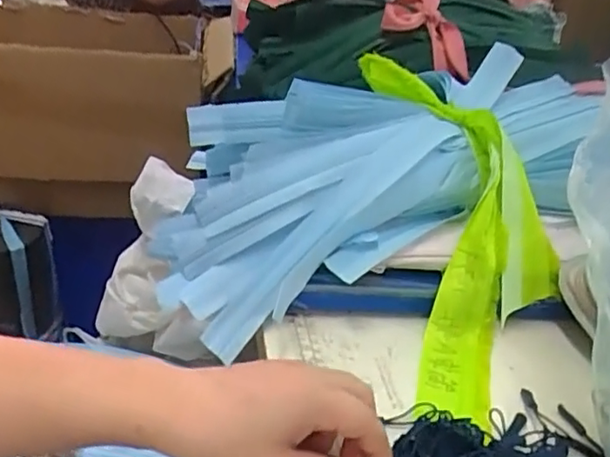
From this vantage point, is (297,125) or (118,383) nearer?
(118,383)

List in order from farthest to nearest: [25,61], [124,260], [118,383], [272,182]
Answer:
[25,61] → [124,260] → [272,182] → [118,383]

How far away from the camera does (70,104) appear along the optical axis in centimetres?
87.4

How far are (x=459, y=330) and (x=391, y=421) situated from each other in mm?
111

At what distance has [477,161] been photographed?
0.543 meters

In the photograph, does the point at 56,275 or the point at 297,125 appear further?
the point at 56,275

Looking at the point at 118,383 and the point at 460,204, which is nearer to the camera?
the point at 118,383

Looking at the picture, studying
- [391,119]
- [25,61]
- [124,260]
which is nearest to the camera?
[391,119]

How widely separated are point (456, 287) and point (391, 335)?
6.9cm

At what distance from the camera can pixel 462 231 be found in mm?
513

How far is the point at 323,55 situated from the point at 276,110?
200 mm

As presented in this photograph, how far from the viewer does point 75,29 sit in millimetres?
1194

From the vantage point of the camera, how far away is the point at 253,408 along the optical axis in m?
0.318

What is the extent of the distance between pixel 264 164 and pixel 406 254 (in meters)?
0.142

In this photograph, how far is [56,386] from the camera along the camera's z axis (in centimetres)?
32.2

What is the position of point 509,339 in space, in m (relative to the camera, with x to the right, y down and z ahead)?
(0.173, 0.094, 0.498)

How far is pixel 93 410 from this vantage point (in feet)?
1.047

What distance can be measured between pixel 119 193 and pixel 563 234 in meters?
0.658

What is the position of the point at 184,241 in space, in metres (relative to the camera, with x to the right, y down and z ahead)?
(-0.097, 0.011, 0.477)

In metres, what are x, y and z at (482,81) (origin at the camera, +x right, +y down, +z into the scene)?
(0.178, -0.148, 0.591)

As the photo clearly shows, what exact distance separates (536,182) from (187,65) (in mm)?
570

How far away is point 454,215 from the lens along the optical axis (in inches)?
21.47

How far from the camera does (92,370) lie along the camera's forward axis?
0.330 m
